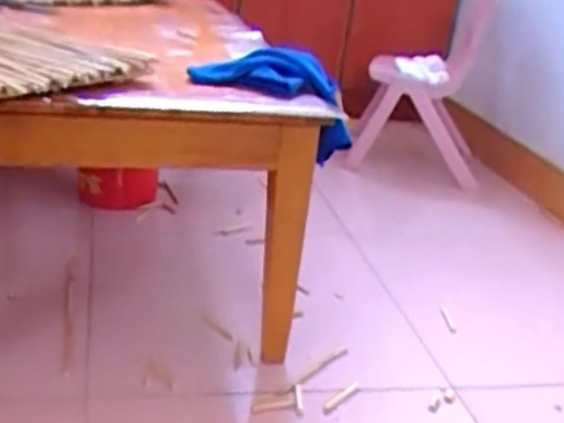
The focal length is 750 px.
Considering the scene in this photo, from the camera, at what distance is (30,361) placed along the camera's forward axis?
3.706 feet

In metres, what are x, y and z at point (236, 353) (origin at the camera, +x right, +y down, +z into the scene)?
(-0.074, 0.233, 1.225)

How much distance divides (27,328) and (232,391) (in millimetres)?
360

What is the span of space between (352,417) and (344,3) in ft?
5.58

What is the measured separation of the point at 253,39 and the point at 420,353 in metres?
0.71

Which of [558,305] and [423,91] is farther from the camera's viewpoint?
[423,91]

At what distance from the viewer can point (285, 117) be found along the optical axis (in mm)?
1051

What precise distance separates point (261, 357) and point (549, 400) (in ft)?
1.56

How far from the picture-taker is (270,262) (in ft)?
3.98

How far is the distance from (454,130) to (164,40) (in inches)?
37.57

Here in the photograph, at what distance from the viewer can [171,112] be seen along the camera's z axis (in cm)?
97.9

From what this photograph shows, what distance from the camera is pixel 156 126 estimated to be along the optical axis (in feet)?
3.29

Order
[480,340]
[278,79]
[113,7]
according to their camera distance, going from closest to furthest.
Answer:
[278,79] → [113,7] → [480,340]

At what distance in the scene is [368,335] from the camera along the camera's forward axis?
1.37 metres

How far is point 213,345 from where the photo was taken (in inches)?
48.59

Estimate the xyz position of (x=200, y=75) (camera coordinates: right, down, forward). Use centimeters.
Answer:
(-12.3, -20.5, 112.9)

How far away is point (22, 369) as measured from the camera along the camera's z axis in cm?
111.8

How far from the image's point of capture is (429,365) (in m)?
1.40

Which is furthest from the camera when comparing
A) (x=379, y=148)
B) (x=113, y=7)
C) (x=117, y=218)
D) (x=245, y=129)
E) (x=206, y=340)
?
(x=379, y=148)

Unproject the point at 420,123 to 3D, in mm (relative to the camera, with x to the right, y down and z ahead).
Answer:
(393, -248, 2130)

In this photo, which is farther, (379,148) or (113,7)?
(379,148)

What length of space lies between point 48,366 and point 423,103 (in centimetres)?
130.3
